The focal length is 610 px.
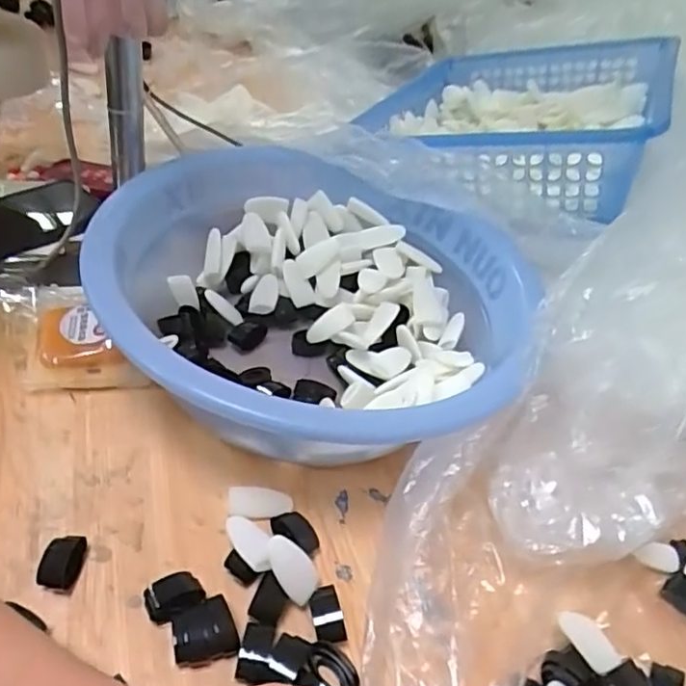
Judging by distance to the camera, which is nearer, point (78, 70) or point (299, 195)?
point (299, 195)

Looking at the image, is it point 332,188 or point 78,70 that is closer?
point 332,188

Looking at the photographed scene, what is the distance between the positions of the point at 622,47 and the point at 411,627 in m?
0.846

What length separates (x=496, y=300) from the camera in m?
0.518

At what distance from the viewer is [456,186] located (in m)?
0.613

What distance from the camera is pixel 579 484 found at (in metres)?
0.415

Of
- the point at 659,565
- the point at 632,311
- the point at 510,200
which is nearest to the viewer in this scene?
the point at 659,565

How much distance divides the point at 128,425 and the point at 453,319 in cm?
29.4

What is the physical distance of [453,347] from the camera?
521mm

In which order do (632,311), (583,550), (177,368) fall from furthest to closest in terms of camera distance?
(632,311) → (583,550) → (177,368)

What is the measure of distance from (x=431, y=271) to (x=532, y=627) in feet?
1.045

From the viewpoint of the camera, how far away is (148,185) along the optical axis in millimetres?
505

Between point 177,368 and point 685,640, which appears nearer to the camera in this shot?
point 177,368

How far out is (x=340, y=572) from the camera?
0.395 m

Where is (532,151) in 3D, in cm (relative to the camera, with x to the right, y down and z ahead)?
(16.6, -16.8, 55.9)

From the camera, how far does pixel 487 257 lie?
0.549 m

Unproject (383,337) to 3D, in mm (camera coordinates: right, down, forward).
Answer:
(35, -4, 532)

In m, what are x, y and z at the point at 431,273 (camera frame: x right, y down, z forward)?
(0.082, -0.065, 0.582)

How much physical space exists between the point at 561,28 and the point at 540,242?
61.4 cm

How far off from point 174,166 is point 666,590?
1.621 feet

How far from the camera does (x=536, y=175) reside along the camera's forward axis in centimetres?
57.4

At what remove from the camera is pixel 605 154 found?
54.2cm

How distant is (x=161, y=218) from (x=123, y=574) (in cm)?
30.9
